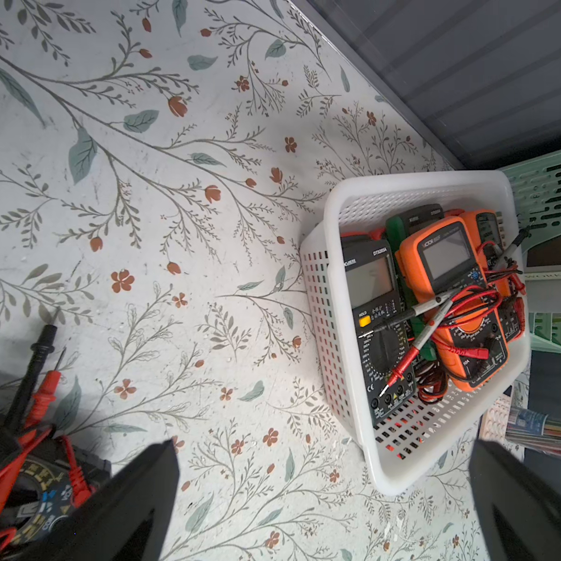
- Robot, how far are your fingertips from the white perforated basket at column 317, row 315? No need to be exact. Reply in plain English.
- The white perforated basket at column 317, row 315 lies roughly 236mm from the fingertips.
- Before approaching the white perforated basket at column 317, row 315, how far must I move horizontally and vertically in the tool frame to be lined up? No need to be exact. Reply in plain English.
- To center the white perforated basket at column 317, row 315 on the tool axis, the gripper moves 2mm to the left and 92mm down.
